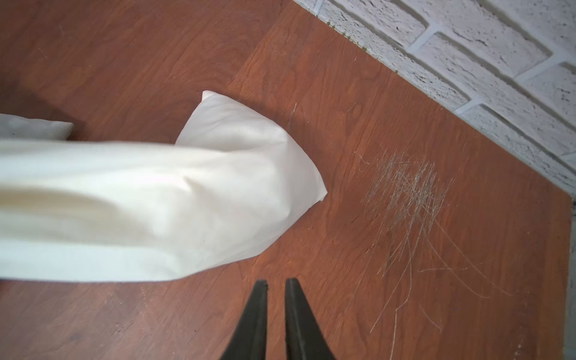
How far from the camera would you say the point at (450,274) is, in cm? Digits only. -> 28.0
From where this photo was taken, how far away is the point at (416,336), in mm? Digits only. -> 252
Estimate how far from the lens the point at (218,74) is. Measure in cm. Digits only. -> 28.5
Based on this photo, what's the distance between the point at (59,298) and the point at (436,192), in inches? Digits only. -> 18.8
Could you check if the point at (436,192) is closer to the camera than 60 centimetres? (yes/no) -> yes
